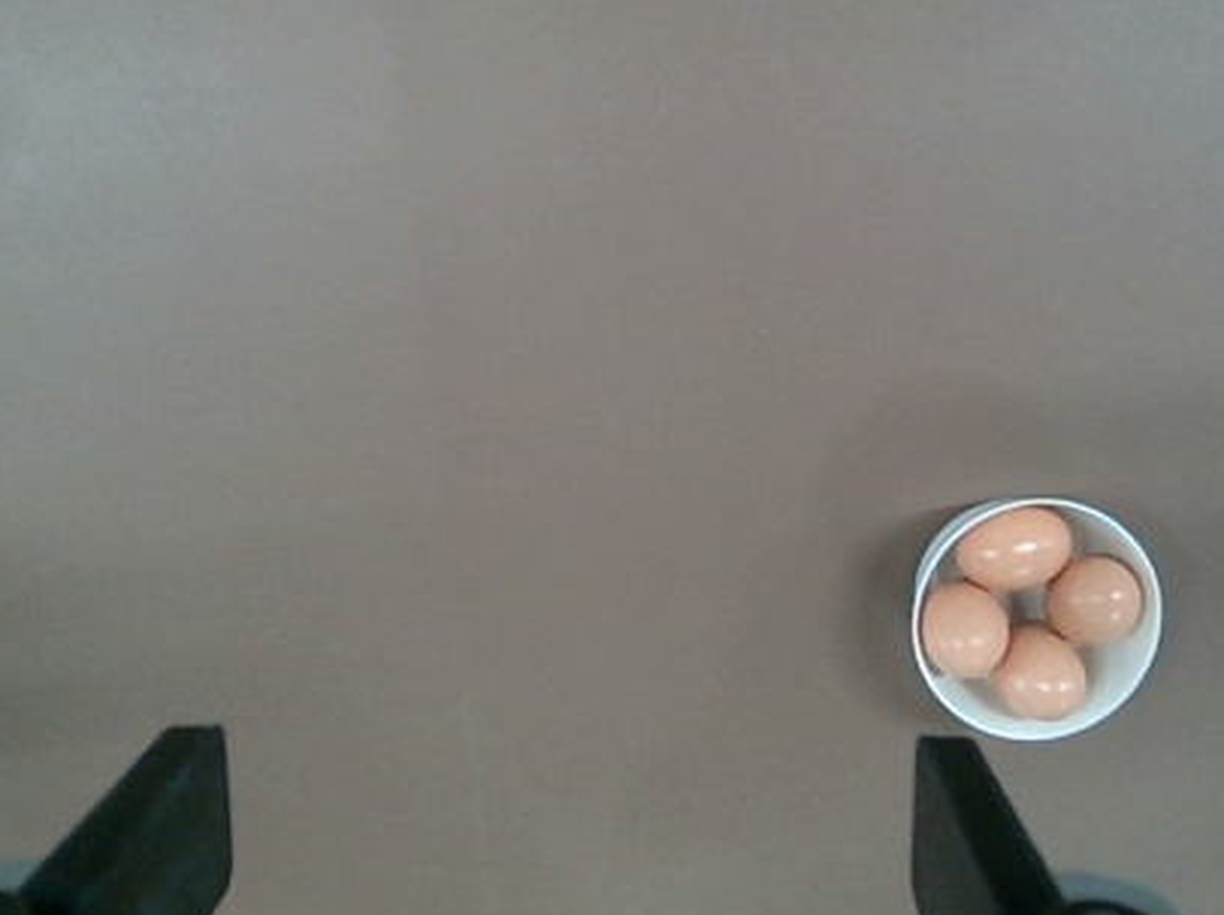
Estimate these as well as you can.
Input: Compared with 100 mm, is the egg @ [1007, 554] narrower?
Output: yes
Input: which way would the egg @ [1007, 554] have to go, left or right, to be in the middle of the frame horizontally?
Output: left
